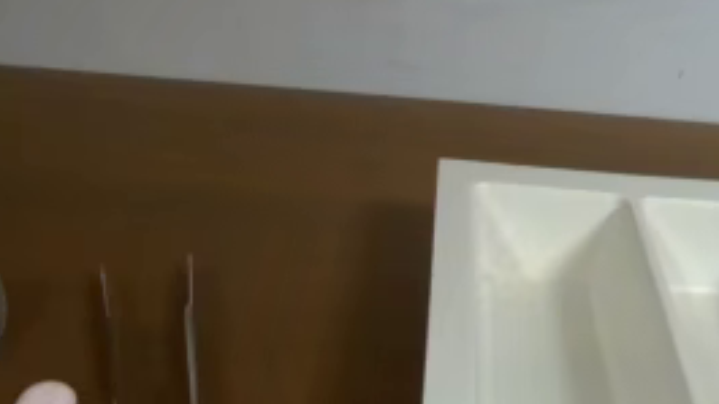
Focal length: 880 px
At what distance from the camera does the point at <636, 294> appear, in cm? 37.2 cm
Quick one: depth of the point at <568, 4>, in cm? 57.7 cm
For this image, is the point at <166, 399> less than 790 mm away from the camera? yes
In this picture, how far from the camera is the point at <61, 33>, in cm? 63.2 cm
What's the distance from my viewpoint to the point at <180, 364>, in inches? 14.6 in
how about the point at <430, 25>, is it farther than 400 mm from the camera yes
